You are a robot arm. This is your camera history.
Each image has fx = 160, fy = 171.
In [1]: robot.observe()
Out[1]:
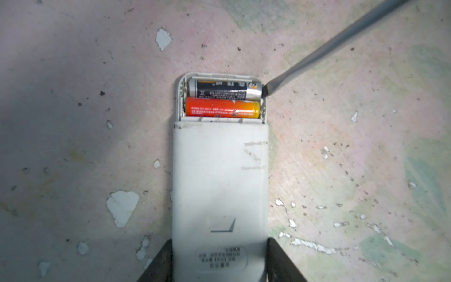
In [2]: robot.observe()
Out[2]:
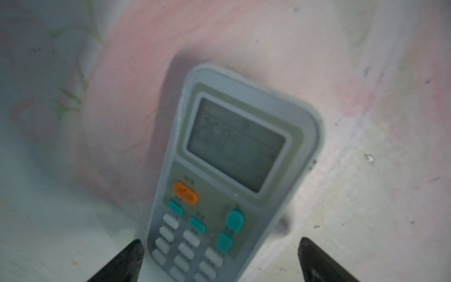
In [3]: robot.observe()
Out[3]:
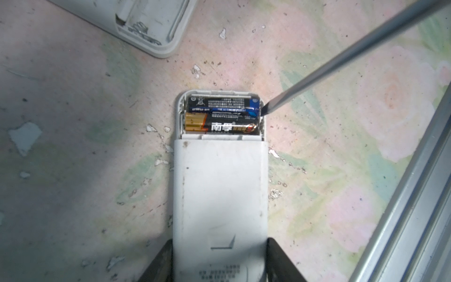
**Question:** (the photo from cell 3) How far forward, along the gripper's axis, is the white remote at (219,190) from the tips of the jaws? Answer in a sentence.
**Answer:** I'd say 0.6 centimetres.

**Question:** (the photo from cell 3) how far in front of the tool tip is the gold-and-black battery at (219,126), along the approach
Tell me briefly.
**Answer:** 2.6 centimetres more.

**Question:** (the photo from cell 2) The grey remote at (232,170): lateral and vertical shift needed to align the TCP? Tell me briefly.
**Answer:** 0.6 centimetres to the right and 4.9 centimetres up.

